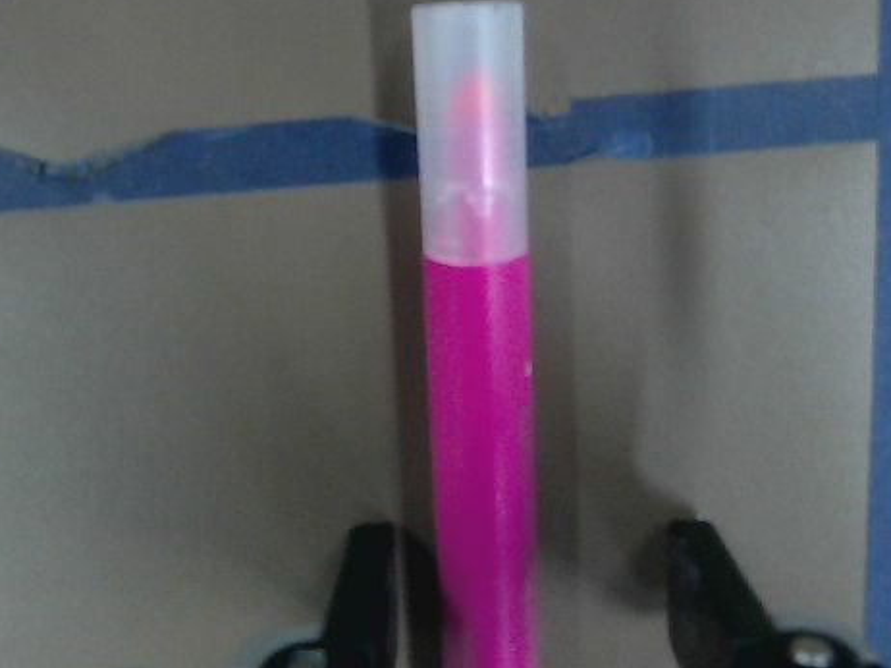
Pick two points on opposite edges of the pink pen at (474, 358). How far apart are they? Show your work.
Physical span: about 1.5 cm
Edges: (428, 360), (528, 357)
Span in the image = sqrt((528 - 428)^2 + (360 - 357)^2) = 100 px
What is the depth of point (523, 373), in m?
0.133
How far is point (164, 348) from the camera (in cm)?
14.1
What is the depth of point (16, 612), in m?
0.150
